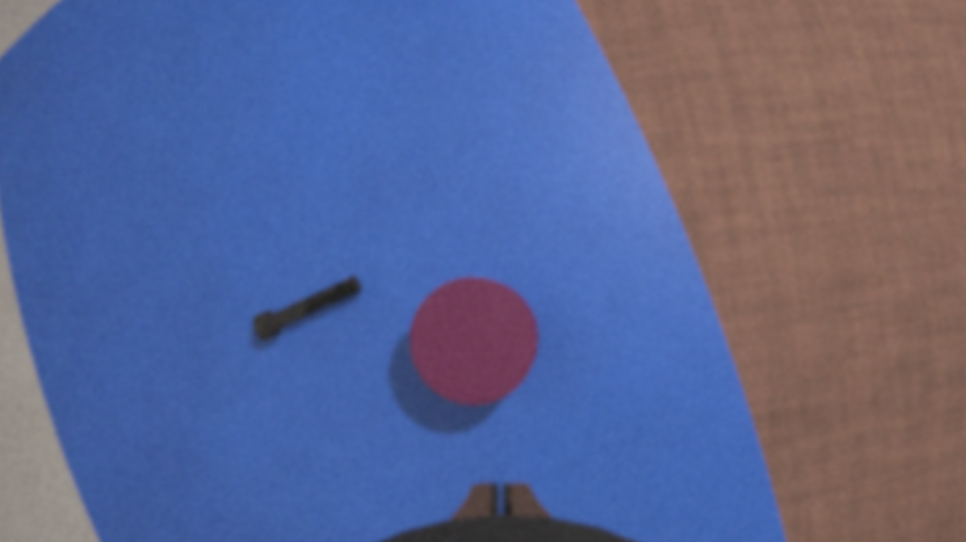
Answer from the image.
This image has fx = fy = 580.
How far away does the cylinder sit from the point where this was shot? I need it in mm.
about 215 mm

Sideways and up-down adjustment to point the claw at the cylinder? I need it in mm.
9 mm to the left, 47 mm up

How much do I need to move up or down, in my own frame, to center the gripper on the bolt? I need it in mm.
60 mm up

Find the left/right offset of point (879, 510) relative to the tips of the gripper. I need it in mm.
181 mm to the right

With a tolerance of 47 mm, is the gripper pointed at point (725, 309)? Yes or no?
no

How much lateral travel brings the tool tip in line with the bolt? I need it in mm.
83 mm to the left

